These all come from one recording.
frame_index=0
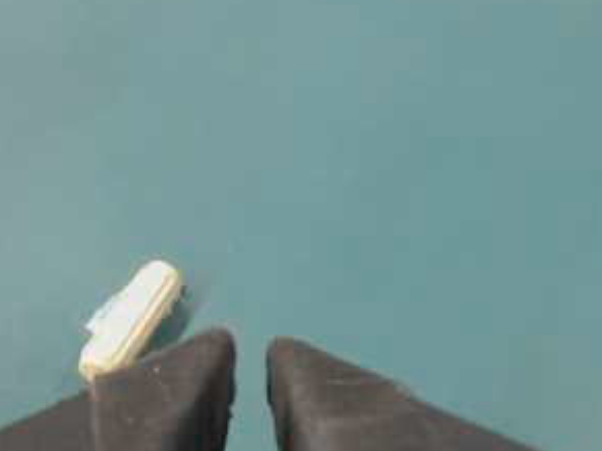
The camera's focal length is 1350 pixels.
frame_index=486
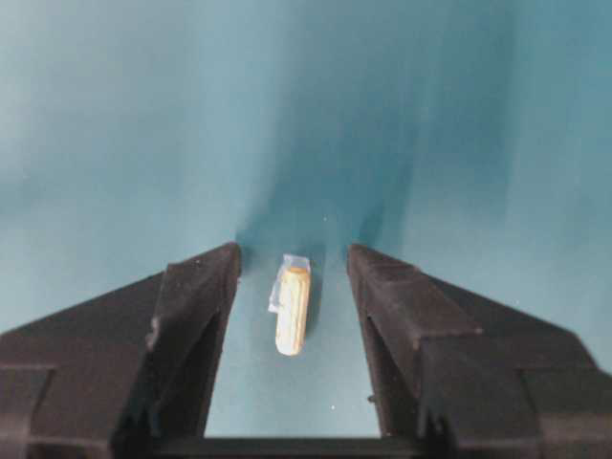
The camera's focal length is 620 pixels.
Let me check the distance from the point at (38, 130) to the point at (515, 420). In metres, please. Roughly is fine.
0.15 m.

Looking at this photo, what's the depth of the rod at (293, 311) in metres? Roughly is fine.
0.18 m.

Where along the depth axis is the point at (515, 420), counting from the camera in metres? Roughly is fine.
0.08 m.

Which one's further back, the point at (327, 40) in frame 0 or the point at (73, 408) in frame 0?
The point at (327, 40) in frame 0.

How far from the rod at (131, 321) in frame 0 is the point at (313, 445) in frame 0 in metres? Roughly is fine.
0.12 m.

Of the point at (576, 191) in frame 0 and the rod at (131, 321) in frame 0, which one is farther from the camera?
The point at (576, 191) in frame 0.

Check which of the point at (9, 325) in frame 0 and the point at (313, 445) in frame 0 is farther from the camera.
The point at (9, 325) in frame 0.

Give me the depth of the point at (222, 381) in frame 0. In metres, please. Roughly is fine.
0.13 m.

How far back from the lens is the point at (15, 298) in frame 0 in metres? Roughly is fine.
0.23 m.

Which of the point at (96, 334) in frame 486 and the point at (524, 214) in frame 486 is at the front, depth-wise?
The point at (96, 334) in frame 486.

